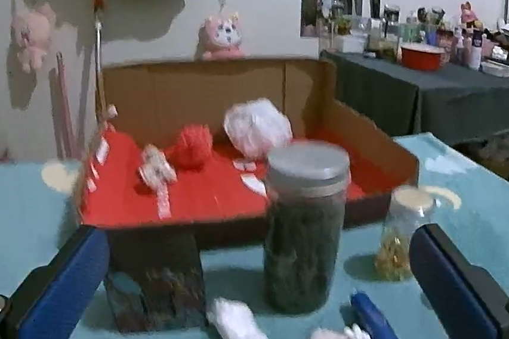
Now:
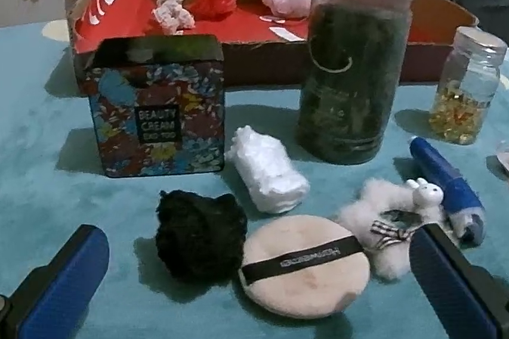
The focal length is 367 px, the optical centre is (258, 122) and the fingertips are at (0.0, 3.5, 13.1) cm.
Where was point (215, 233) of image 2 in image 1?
out of view
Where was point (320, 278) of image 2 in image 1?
out of view
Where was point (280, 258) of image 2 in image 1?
out of view
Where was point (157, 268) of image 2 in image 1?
out of view
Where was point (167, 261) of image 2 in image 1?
out of view
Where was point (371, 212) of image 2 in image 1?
out of view
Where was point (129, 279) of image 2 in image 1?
out of view
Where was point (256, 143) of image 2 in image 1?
[230, 310]
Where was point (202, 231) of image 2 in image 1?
out of view
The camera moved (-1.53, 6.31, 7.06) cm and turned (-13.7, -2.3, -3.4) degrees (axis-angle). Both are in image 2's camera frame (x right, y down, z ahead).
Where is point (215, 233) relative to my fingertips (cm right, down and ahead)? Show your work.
Same point in image 1: out of view, so can't triangulate
Estimated depth ~ 12.6 cm
Right of the camera = (x - centre x) * depth / focal length = (215 - 258) * 12.6 / 367 = -1.5 cm
Down from the camera = (y - centre y) * depth / focal length = (233 - 122) * 12.6 / 367 = 3.8 cm
From the fingertips = (right, down, depth) - fingertips = (-1.5, 3.8, 12.6) - (0.0, 3.5, 13.1) = (-1.5, 0.3, -0.5) cm
Is that point where the fingertips would close? yes
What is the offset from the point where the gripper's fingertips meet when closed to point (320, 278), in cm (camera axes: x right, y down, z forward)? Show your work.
Same point in image 1: out of view, so can't triangulate
Estimated depth ~ 13.2 cm
Right of the camera ~ 2.4 cm
Down from the camera ~ 6.1 cm
From the fingertips = (right, down, depth) - fingertips = (2.4, 6.1, 13.2) - (0.0, 3.5, 13.1) = (2.4, 2.6, 0.1) cm
Is that point where the fingertips would close? no
